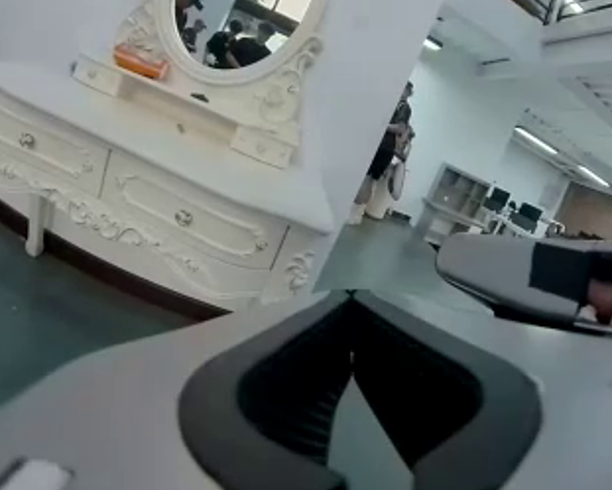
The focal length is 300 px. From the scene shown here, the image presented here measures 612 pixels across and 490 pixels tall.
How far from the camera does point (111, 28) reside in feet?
2.40

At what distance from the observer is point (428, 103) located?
329.5cm

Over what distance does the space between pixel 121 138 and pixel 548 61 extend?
3447mm

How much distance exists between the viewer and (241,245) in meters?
0.62

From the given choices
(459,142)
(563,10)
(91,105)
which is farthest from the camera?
(459,142)

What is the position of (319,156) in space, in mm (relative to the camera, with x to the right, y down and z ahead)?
(42, -293, 964)

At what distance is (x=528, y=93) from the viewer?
3080 mm

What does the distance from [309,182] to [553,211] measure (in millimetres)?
5610

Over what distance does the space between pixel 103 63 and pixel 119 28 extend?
0.18 meters

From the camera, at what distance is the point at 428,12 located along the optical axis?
2.503 feet

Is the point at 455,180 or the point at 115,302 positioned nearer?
the point at 115,302

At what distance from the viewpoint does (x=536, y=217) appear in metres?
4.43

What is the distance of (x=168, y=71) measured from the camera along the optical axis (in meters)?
0.81

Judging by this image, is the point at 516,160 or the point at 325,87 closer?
the point at 325,87

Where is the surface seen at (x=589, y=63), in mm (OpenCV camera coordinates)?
(2413, -1376, 1501)

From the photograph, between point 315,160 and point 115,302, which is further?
point 115,302

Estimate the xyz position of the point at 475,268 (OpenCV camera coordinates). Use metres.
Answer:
(0.074, 0.014, 0.123)

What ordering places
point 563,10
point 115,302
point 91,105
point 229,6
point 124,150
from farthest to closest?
point 563,10 > point 115,302 > point 229,6 > point 91,105 > point 124,150

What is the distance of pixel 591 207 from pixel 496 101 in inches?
105.18

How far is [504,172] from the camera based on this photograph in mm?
4008

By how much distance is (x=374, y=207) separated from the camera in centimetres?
344.0

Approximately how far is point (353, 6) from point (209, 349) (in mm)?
1026

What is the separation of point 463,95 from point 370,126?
3299 millimetres
